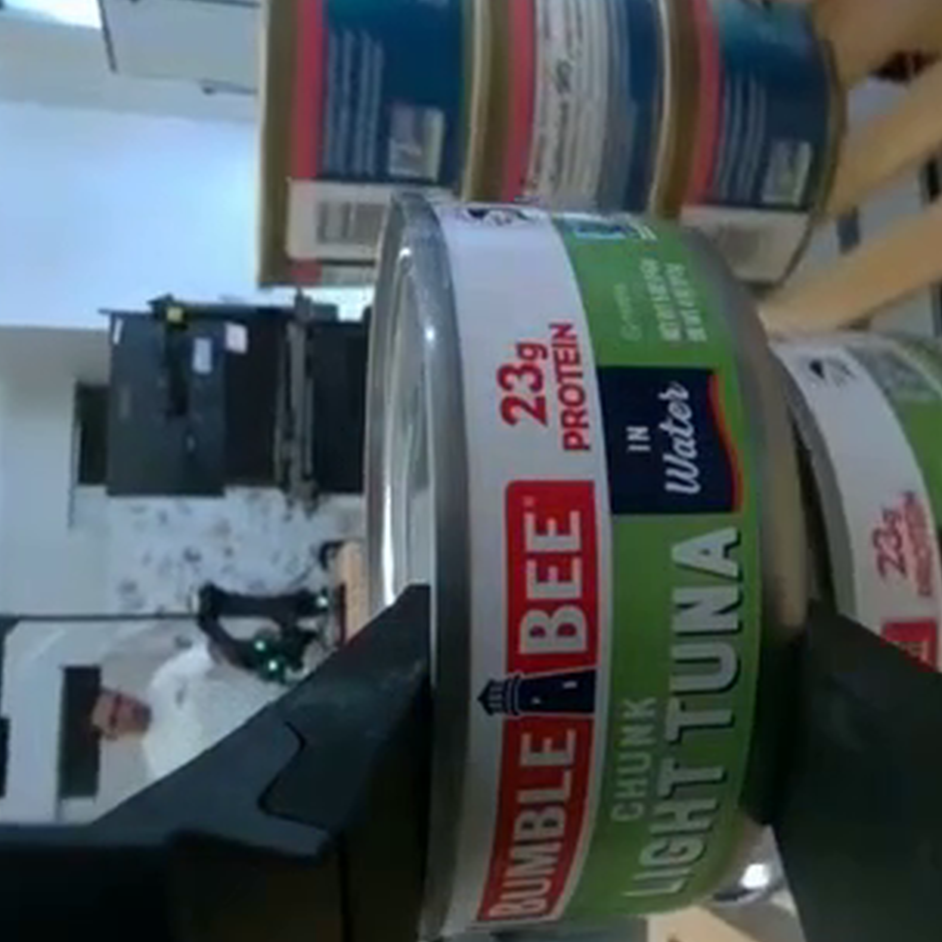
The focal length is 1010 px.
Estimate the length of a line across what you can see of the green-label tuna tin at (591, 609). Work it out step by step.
Physical span: about 6.9 cm
Endpoints: (559, 215), (617, 916)
Span in pixels = sqrt((617 - 559)^2 + (916 - 215)^2) = 703 px
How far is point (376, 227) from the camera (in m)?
0.21
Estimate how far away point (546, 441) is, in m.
0.09
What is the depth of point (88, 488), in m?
4.06
